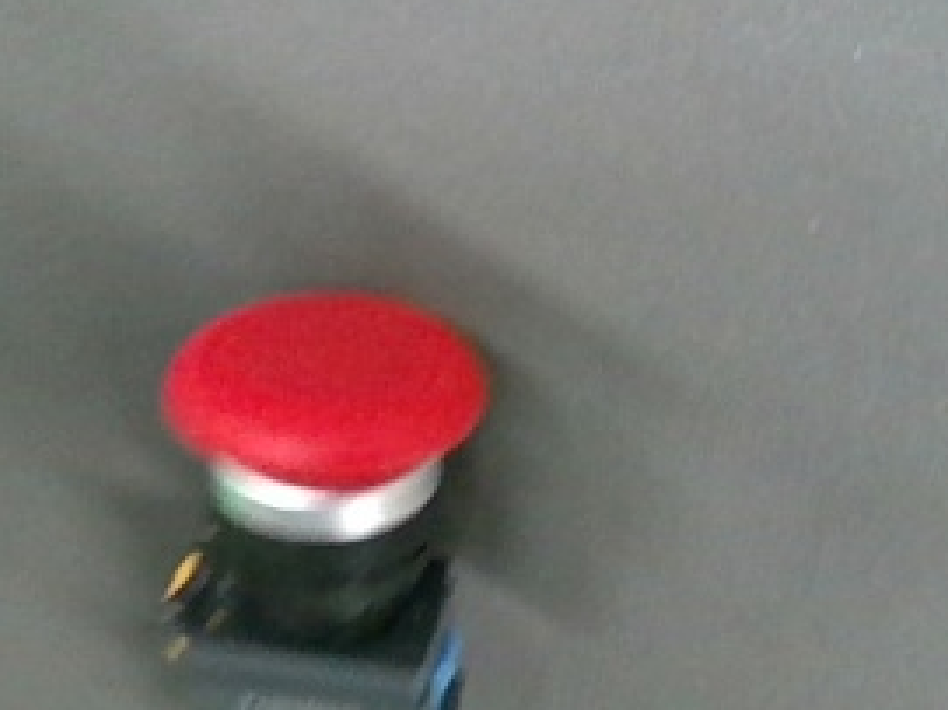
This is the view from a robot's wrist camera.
Camera distance of the red button @ (313, 389) in cm? Digits only. Answer: 16.2
how wide would u say the red button @ (313, 389) is
Measure in cm. Digits only. Answer: 3.9
